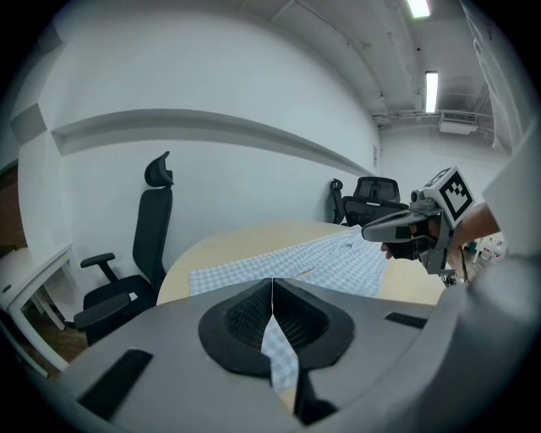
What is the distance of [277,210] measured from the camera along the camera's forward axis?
129.2 cm

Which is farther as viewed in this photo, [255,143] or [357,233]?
[255,143]

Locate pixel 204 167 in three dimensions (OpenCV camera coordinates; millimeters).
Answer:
(-488, -353, 838)

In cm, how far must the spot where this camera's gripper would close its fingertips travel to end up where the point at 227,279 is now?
26.9

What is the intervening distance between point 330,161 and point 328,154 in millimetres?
155

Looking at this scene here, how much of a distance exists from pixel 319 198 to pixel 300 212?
39.7cm

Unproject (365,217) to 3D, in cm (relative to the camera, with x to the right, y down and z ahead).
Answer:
(72.0, 1.1, 85.0)

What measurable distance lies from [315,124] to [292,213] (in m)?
1.048

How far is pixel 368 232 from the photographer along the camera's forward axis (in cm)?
18.1

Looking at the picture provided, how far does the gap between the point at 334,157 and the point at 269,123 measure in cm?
125.1

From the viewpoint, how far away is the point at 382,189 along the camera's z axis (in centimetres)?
70.5

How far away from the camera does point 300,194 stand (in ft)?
4.737

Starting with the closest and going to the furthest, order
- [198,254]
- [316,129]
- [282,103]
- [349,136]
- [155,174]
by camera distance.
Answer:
[198,254] < [155,174] < [282,103] < [316,129] < [349,136]

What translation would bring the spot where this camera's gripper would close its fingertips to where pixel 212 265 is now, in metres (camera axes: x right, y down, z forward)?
(-0.196, 0.103, 0.265)

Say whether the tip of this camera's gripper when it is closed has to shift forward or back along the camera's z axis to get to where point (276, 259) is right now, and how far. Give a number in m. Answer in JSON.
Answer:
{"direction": "forward", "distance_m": 0.317}

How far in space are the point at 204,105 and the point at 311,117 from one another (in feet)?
3.524

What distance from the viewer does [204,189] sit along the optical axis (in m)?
0.867

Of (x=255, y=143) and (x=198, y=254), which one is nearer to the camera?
(x=198, y=254)

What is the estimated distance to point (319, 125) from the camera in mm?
1238

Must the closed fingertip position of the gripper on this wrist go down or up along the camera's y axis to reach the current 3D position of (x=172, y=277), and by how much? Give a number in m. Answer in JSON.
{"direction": "down", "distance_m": 0.123}

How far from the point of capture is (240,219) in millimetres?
1078

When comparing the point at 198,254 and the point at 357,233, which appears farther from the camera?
the point at 357,233

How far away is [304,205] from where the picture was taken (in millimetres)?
1517

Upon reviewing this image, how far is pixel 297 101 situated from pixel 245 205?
116.1 cm

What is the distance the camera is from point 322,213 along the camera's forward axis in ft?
5.822

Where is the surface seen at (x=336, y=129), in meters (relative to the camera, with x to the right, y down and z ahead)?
(0.879, -1.177, 1.438)

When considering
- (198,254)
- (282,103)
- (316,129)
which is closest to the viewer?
(198,254)
